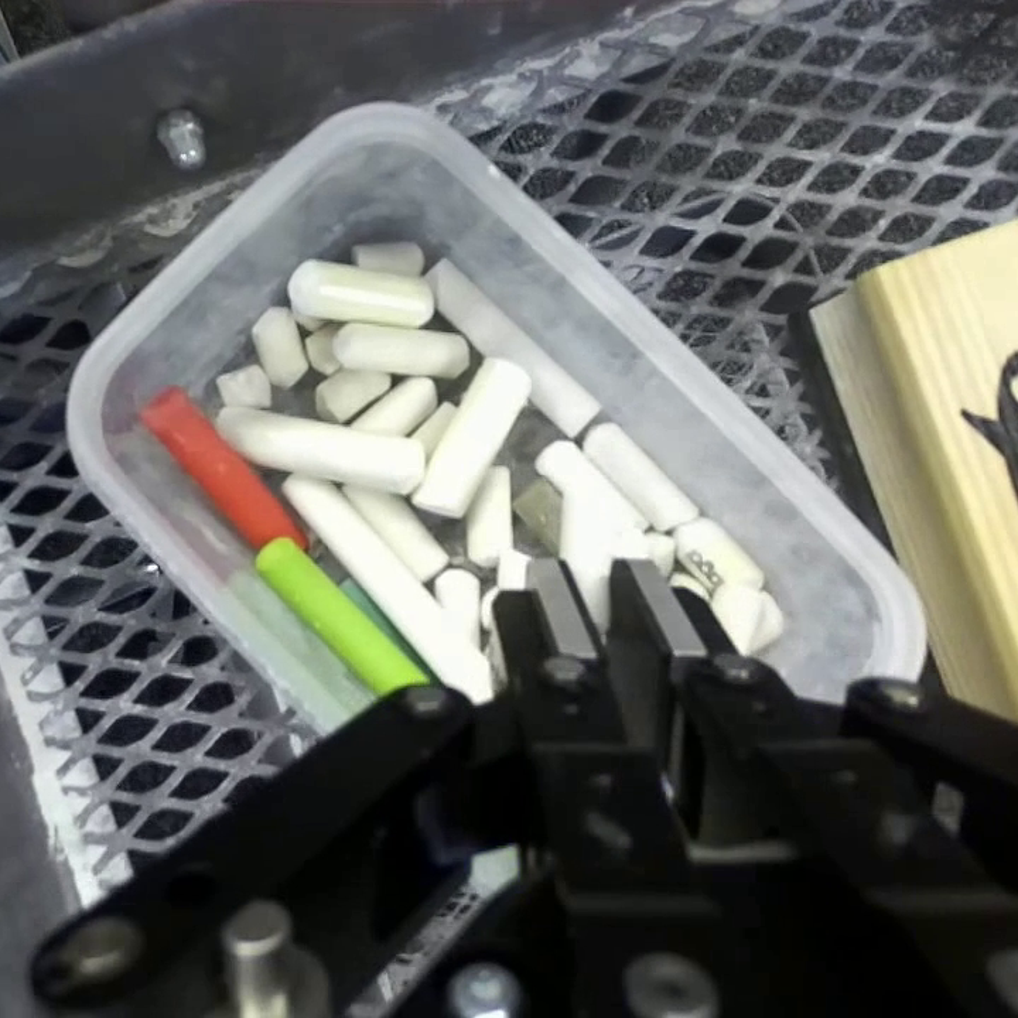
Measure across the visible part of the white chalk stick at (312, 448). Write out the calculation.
Physical size ≈ 4.3 cm
Edge pixels: (217, 430), (423, 469)
Size in the image = √((423 − 217)² + (469 − 430)²) = 210 px
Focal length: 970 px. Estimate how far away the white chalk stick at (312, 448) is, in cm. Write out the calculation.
Distance from the camera = focal length × physical size / size in the image = 970 × 4.3 / 210 = 19.9 cm
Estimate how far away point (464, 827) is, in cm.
11.7
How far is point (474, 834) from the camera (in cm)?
11.9
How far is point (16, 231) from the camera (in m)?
0.202
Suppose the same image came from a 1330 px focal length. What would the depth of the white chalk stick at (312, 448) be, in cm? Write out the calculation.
Distance from the camera = focal length × physical size / size in the image = 1330 × 4.3 / 210 = 27.2 cm
